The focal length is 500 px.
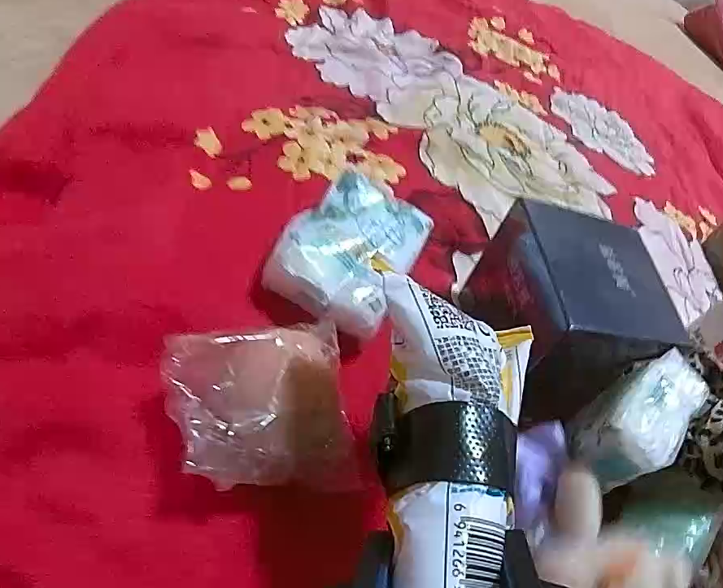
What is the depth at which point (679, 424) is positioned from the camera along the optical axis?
14.6 centimetres

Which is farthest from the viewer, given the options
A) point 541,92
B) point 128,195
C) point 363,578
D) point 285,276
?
point 541,92

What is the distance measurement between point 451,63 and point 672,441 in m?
0.352

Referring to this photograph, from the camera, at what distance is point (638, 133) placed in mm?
427

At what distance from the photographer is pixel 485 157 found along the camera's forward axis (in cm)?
30.7

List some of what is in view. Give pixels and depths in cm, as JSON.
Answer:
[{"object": "barcoded white snack packet", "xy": [450, 499], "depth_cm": 9.8}]

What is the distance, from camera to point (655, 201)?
0.356m

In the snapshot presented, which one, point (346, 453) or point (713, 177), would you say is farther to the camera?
point (713, 177)

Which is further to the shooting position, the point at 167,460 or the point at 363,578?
the point at 167,460

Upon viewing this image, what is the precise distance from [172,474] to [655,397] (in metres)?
0.172

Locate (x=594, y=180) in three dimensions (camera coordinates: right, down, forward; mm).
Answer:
(165, -92, 336)

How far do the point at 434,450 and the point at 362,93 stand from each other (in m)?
0.294

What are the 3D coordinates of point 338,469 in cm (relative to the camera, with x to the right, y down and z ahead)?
(-0.9, 5.9, 16.2)

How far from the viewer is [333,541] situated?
160mm

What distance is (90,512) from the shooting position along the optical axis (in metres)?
0.143

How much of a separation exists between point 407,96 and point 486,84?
0.084m

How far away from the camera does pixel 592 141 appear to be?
381 mm

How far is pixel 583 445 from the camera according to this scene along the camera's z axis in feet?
0.498
